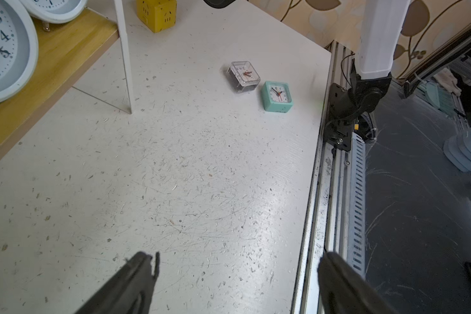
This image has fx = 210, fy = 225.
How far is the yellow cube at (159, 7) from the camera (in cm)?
43.6
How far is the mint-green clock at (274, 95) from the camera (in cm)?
48.3
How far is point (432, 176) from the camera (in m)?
0.56
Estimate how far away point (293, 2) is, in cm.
68.5
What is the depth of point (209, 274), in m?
0.30
